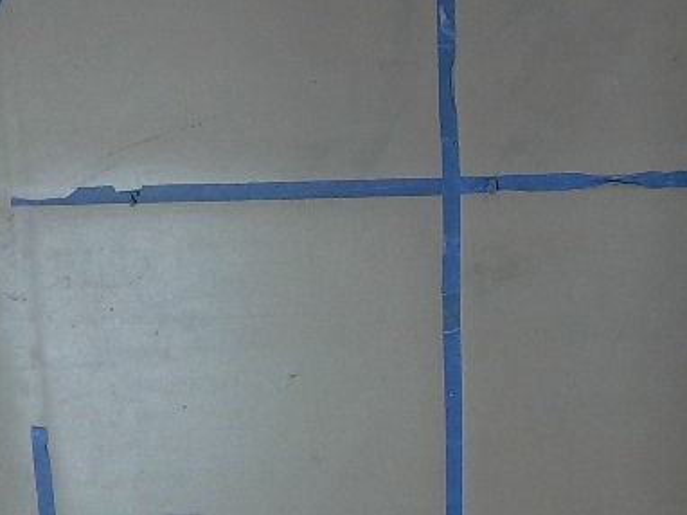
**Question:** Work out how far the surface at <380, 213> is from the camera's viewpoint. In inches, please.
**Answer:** The depth is 18.7 inches.

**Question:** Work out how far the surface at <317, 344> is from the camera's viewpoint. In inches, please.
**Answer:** The depth is 19.4 inches.

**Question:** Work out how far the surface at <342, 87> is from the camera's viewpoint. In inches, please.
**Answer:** The depth is 18.2 inches.

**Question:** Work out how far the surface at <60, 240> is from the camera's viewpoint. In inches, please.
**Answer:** The depth is 19.4 inches.

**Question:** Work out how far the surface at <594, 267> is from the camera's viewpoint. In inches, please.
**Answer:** The depth is 18.6 inches.

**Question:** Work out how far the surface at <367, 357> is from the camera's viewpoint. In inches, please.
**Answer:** The depth is 19.4 inches.

